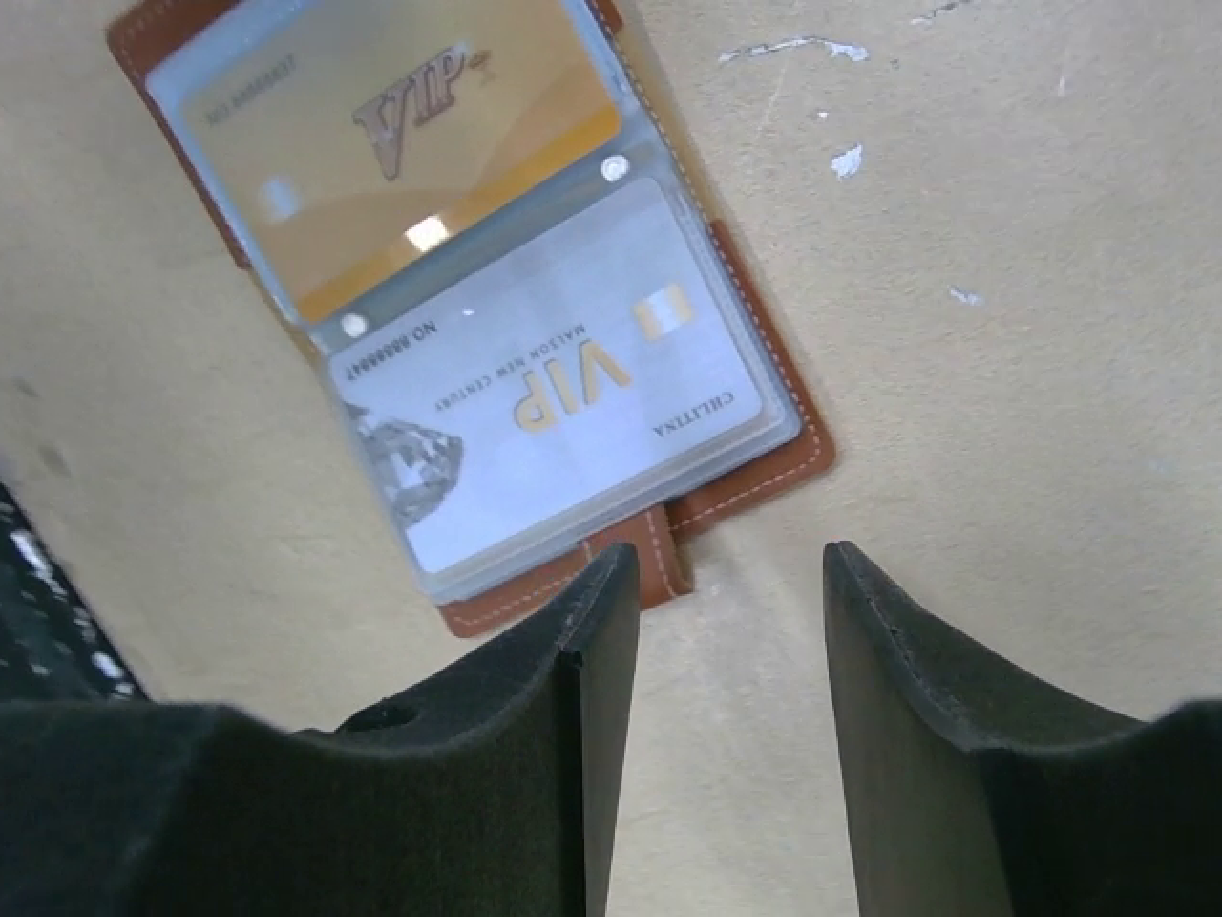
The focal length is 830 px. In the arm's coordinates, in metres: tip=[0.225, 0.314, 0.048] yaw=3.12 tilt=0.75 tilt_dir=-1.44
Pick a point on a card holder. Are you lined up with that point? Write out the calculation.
Card holder: pixel (747, 488)
Going straight down, the gripper lands at: (754, 512)
Offset right in the image ≈ -0.001 m
Offset up in the image ≈ 0.006 m
Image right, in the arm's axes = (cos(yaw), sin(yaw)) = (cos(3.12), sin(3.12)) = (-1.000, 0.022)
Image up, in the arm's axes = (-sin(yaw), cos(yaw)) = (-0.022, -1.000)
Move = offset right * image right + offset up * image up = -0.001 * (-1.000, 0.022) + 0.006 * (-0.022, -1.000) = (0.001, -0.006) m
Goal = tip + move = (0.225, 0.314) + (0.001, -0.006) = (0.226, 0.308) m
Length of the move = sqrt(0.001^2 + (-0.006)^2) = 0.006 m
Lined up (within 0.02 m)? 0.006 < 0.02, so yes
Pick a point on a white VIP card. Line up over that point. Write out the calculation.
White VIP card: pixel (556, 386)
Going straight down, the gripper lands at: (754, 512)
Offset right in the image ≈ -0.042 m
Offset up in the image ≈ 0.029 m
Image right, in the arm's axes = (cos(yaw), sin(yaw)) = (cos(3.12), sin(3.12)) = (-1.000, 0.022)
Image up, in the arm's axes = (-sin(yaw), cos(yaw)) = (-0.022, -1.000)
Move = offset right * image right + offset up * image up = -0.042 * (-1.000, 0.022) + 0.029 * (-0.022, -1.000) = (0.041, -0.030) m
Goal = tip + move = (0.225, 0.314) + (0.041, -0.030) = (0.266, 0.284) m
Length of the move = sqrt(0.041^2 + (-0.030)^2) = 0.051 m
Lined up to begin with (within 0.02 m)? 0.051 >= 0.02, so no
